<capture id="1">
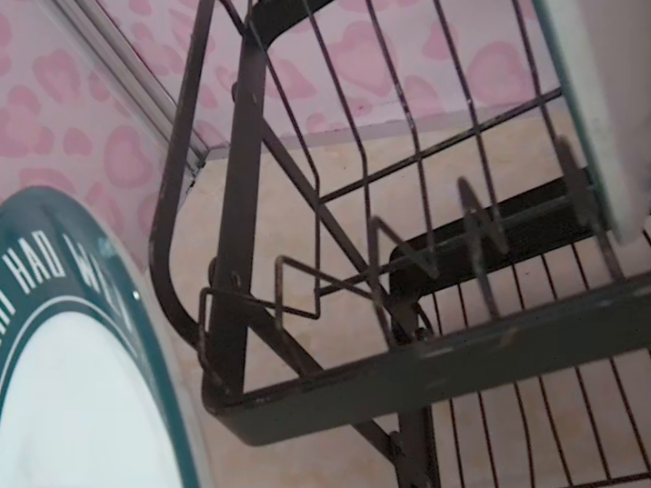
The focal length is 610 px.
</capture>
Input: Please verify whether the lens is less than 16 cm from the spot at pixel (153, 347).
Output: Yes
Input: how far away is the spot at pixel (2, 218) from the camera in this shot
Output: The spot at pixel (2, 218) sits about 15.9 cm away.
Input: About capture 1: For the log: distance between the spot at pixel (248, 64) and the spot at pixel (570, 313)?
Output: ~19.2 cm
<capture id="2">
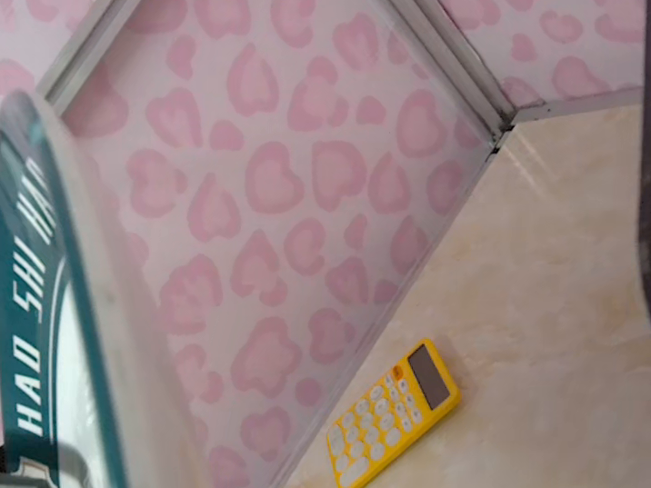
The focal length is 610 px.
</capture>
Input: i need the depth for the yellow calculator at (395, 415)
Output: 54.8 cm, roughly.
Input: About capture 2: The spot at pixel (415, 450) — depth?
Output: 52.3 cm, roughly.
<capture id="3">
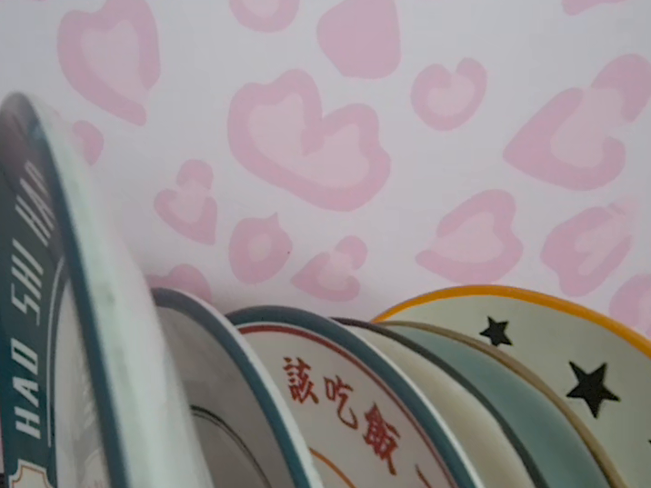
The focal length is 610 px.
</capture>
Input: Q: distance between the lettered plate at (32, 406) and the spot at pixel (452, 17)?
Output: Best guess: 29.0 cm.
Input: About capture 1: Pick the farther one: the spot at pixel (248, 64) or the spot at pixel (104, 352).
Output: The spot at pixel (248, 64), it's more distant.
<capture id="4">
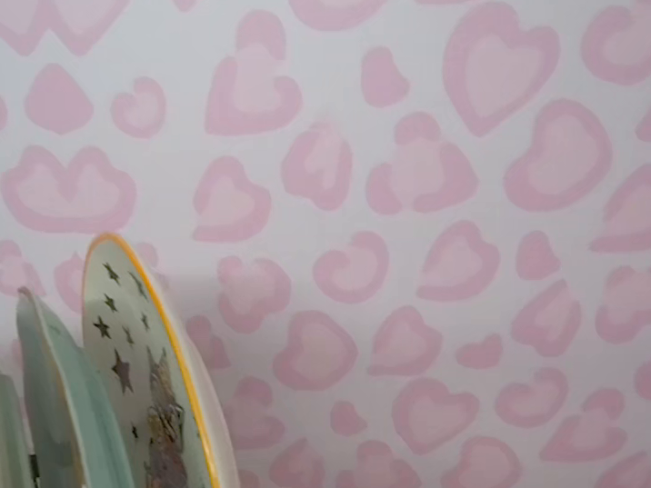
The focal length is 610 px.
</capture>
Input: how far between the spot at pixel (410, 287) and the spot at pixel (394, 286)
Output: Close to 1.3 cm.
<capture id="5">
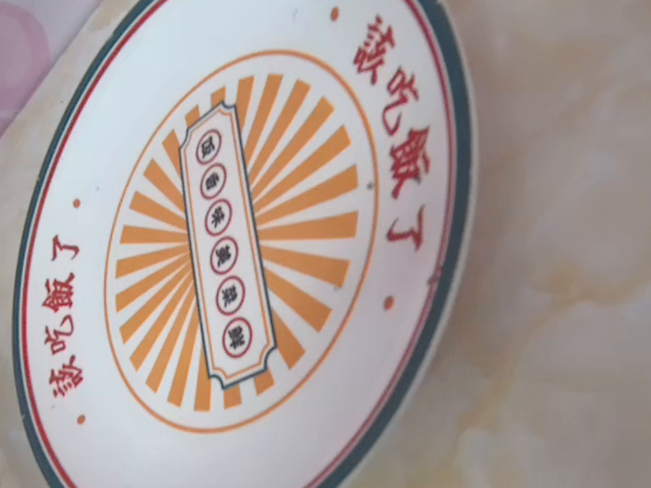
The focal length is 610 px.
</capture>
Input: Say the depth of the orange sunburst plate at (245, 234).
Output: The depth is 18.7 cm.
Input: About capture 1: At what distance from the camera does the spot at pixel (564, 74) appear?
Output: 10.5 cm, roughly.
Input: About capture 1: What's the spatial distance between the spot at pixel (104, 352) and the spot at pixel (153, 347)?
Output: That's roughly 5.7 cm.
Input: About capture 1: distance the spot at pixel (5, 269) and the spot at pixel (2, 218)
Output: It's about 1.6 cm.
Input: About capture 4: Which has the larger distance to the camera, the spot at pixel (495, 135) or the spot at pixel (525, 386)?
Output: The spot at pixel (525, 386) is more distant.
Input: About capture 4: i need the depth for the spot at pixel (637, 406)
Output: Somewhere near 55.3 cm.
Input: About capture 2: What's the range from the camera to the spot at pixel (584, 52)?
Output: Approximately 66.8 cm.
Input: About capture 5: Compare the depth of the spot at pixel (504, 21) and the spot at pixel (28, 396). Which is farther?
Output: It's the spot at pixel (28, 396).
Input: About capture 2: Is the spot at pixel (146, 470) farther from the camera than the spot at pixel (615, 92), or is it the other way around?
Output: It would be the spot at pixel (615, 92).
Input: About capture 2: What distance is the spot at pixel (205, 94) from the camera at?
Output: It's about 64.0 cm away.
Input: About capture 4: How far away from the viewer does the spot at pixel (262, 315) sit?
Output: It's about 49.7 cm away.
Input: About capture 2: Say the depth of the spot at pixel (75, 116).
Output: 57.7 cm, roughly.
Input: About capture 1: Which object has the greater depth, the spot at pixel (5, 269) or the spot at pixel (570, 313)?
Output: The spot at pixel (5, 269) is more distant.
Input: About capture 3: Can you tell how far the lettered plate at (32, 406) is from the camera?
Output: Around 18.3 cm.
